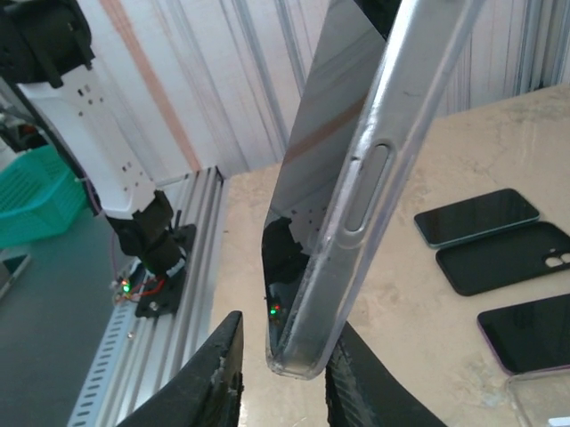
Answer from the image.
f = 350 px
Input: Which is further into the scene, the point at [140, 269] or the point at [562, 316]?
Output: the point at [140, 269]
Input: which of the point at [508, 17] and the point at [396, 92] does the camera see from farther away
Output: the point at [508, 17]
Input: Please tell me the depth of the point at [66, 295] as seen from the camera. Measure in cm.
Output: 63.3 centimeters
